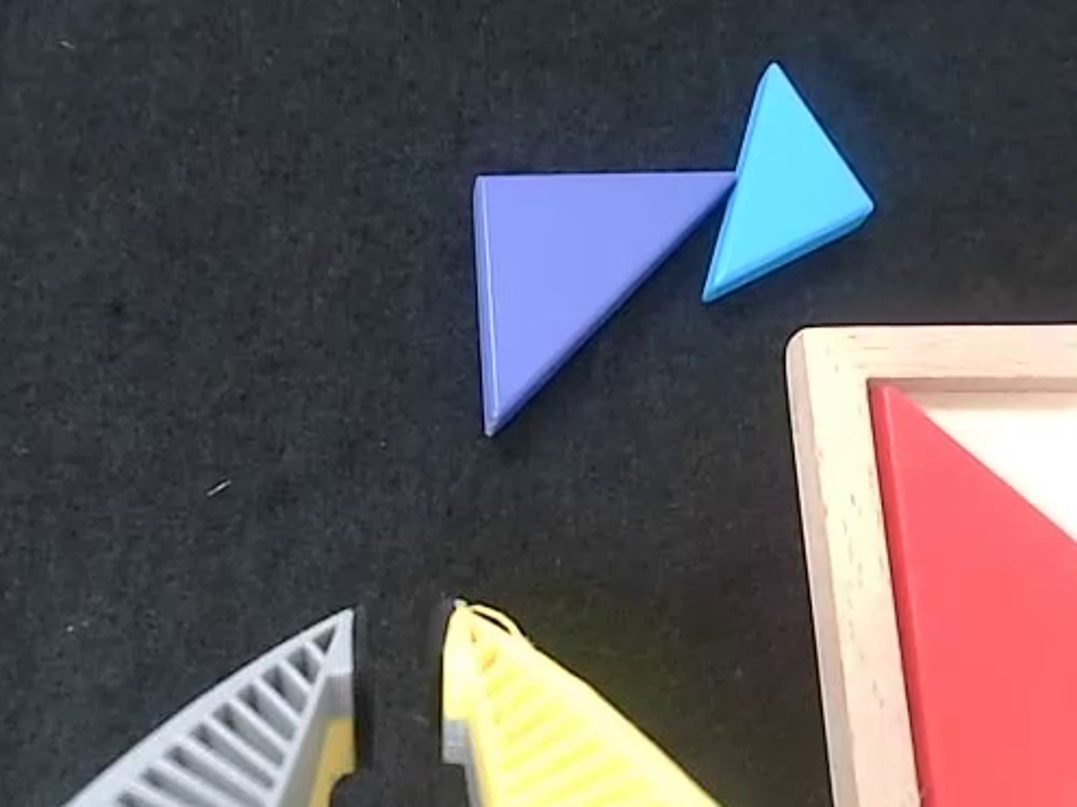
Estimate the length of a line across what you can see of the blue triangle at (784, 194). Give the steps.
Physical size ≈ 2.4 cm
Opposite edges: (735, 181), (867, 217)
Size in pixels = √((867 − 735)² + (217 − 181)²) = 137 px
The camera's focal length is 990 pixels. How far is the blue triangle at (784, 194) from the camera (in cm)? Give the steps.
Distance = focal length × physical size ÷ size in pixels = 990 × 2.4 ÷ 137 = 17.3 cm
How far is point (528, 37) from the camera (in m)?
0.194
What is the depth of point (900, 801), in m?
0.155
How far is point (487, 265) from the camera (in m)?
0.173
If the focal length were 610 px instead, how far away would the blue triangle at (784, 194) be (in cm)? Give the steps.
Distance = focal length × physical size ÷ size in pixels = 610 × 2.4 ÷ 137 = 10.7 cm
